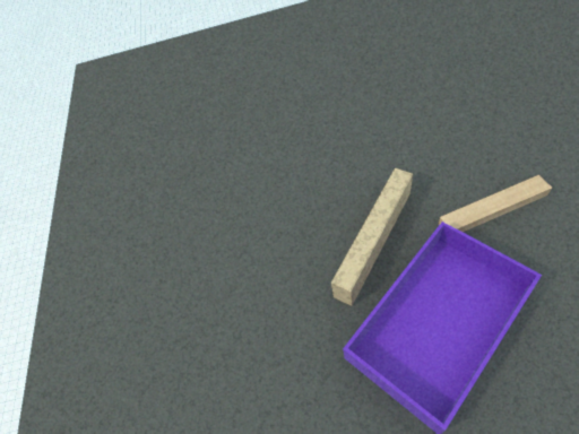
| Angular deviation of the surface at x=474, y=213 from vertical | 89 deg |
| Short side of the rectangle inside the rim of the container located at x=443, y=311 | 5.8 centimeters |
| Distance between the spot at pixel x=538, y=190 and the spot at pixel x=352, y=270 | 14.4 centimeters |
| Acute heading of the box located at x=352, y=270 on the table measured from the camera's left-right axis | 59 deg |
